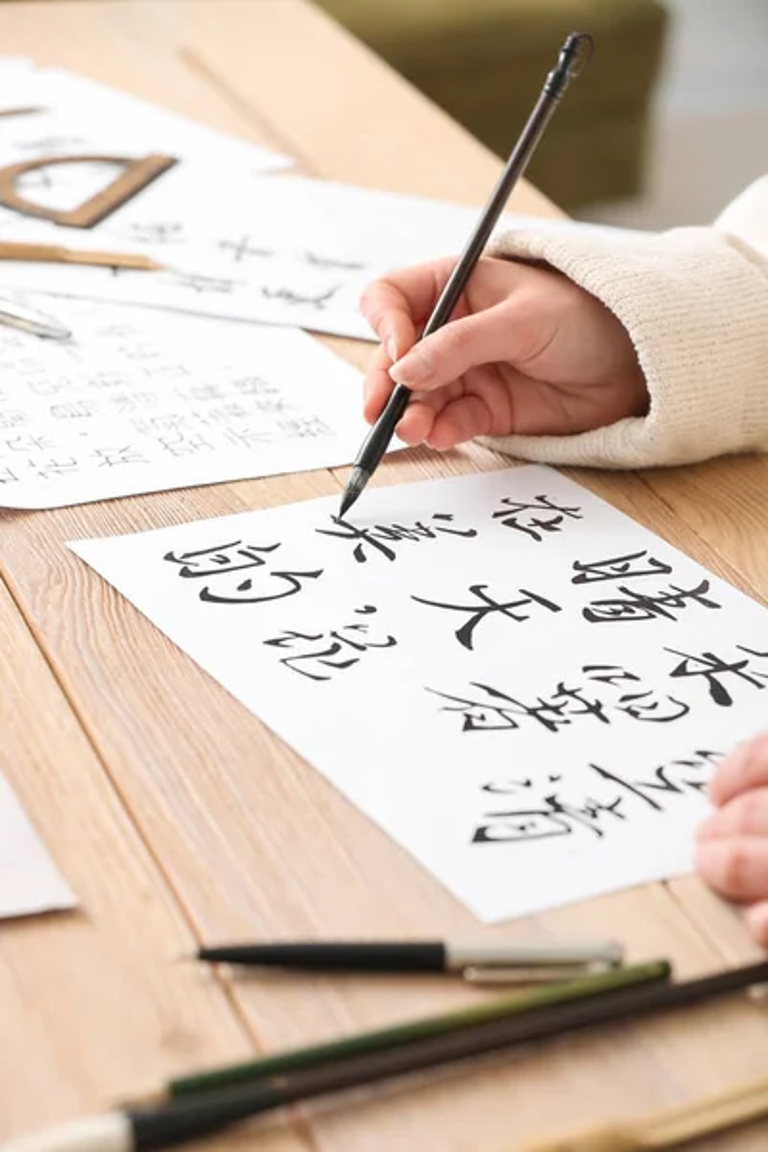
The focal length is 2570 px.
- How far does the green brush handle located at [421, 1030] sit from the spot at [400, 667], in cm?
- 19.8 cm
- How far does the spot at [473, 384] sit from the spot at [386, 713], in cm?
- 26.1 cm
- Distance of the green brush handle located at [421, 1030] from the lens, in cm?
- 79.9 cm
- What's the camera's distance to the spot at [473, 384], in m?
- 1.158 m
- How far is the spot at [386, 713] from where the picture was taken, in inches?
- 37.0 in
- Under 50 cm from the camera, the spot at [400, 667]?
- no
